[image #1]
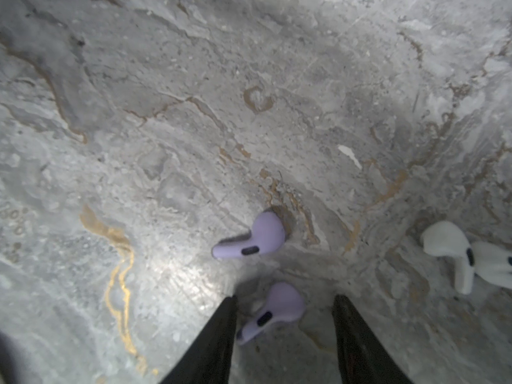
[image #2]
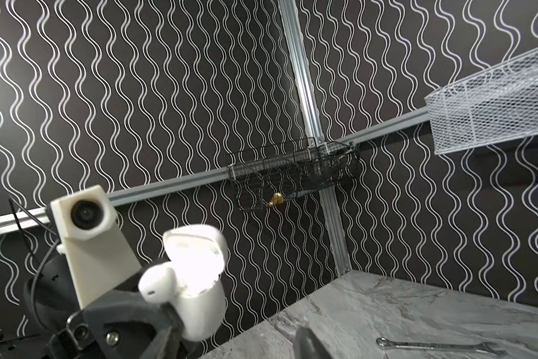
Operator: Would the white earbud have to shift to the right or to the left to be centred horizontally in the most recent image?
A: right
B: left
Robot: A
